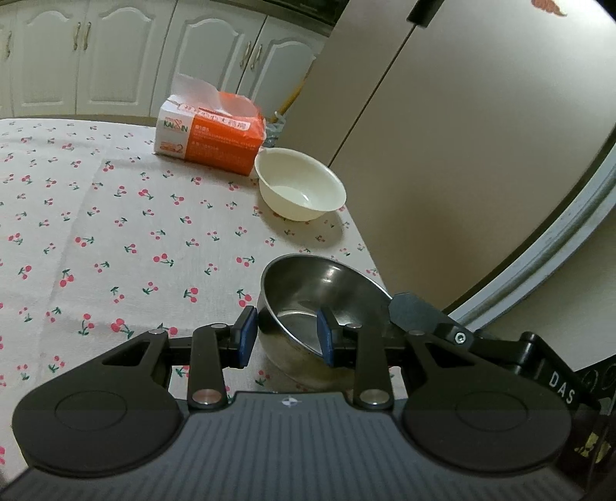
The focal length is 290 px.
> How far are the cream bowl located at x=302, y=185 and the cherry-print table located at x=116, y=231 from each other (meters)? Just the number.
0.210
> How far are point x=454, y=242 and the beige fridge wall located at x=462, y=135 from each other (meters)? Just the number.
0.174
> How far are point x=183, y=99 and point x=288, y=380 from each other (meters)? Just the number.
0.267
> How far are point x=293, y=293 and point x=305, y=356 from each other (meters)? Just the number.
0.061
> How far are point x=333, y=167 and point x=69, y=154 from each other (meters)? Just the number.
0.594
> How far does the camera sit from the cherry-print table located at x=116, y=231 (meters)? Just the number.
0.191
